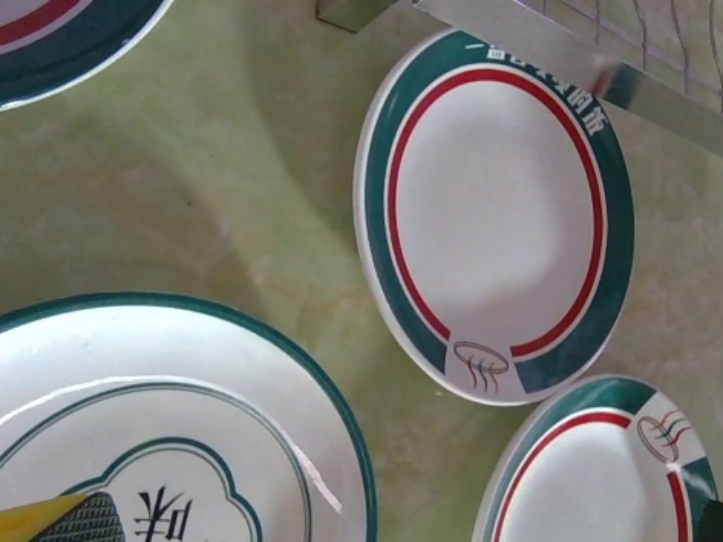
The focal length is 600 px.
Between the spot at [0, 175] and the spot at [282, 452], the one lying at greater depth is the spot at [282, 452].
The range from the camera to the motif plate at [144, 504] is 207 mm.
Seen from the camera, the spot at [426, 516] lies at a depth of 271 mm.
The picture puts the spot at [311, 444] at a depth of 232 mm.
